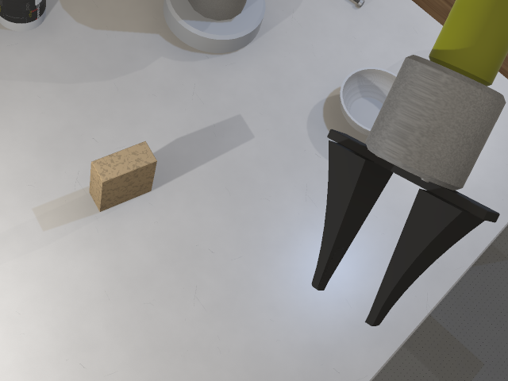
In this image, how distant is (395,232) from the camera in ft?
3.259

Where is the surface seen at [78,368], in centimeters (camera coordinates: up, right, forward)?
(-17.8, -17.6, 84.6)

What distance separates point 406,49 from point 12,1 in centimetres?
50.8

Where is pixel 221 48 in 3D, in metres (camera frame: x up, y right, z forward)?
(0.176, -0.041, 1.053)

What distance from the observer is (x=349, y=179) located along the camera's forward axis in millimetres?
511

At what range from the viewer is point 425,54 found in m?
1.133

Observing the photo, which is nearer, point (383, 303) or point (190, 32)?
point (383, 303)

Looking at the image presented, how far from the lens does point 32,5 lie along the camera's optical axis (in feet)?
3.244

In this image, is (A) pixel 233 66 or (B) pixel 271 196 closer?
(B) pixel 271 196

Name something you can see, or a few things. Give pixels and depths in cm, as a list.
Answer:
- box (122,175): 88.2 cm

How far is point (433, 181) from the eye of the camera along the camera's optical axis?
479 mm

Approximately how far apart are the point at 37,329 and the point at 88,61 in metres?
0.340

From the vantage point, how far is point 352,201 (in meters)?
0.513

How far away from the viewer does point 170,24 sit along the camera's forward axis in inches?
41.58

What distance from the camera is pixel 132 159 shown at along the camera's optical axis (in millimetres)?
889

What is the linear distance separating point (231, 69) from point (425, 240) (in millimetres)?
618

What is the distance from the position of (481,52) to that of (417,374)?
1360 millimetres

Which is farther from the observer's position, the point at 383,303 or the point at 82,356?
the point at 82,356
